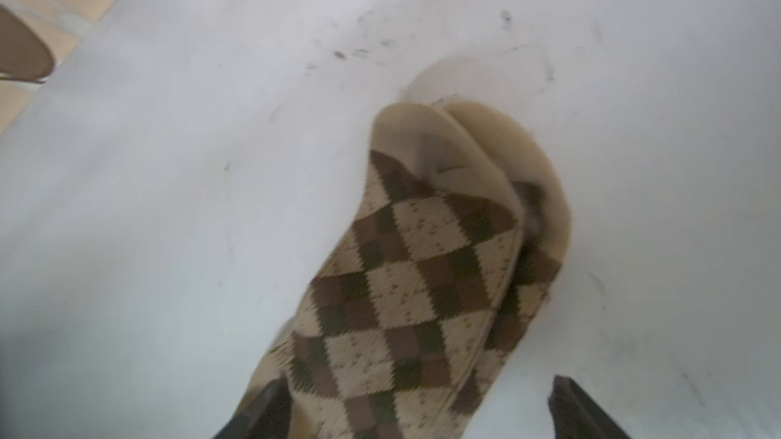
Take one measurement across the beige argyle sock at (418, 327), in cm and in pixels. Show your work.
Actual size ≈ 8.9 cm
Edges: (315, 278), (501, 367)
Size in pixels = √((501 - 315)² + (367 - 278)²) = 206 px
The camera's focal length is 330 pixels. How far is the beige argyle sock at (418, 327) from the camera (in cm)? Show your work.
Depth = focal length × actual size / size in pixels = 330 × 8.9 / 206 = 14.3 cm
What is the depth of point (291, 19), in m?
0.208
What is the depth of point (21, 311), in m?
0.276
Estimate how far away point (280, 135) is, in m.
0.195
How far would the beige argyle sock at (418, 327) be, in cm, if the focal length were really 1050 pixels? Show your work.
Depth = focal length × actual size / size in pixels = 1050 × 8.9 / 206 = 45.4 cm
